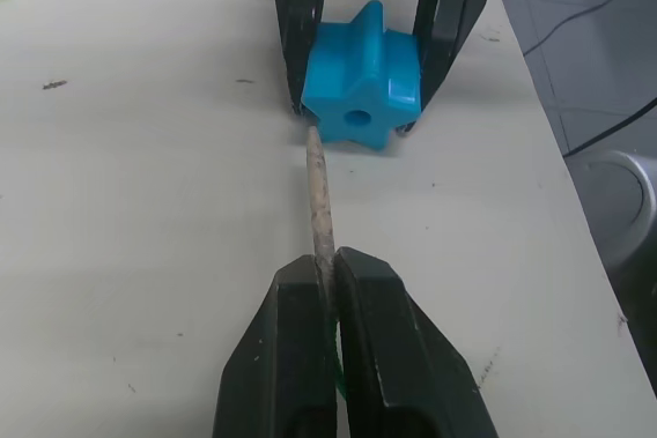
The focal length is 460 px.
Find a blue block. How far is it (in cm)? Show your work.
Pixel: (362, 93)
Edge pixels: (361, 10), (361, 143)
Apparent size = 143 - 10 = 133 px
Physical size ~ 3.9 cm
Distance from the camera = focal length * physical size / apparent size = 460 * 3.9 / 133 = 13.5 cm
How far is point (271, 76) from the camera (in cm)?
15.7
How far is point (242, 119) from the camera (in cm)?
14.7
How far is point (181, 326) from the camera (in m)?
0.113
